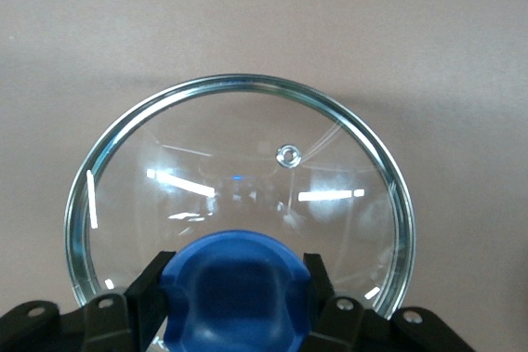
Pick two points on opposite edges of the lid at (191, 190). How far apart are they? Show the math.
Physical span ≈ 16.6 cm
Opposite edges: (73, 186), (409, 199)
Apparent span = sqrt((409 - 73)^2 + (199 - 186)^2) = 336 px
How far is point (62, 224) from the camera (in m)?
0.310
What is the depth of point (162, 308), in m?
0.137
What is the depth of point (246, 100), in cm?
28.1
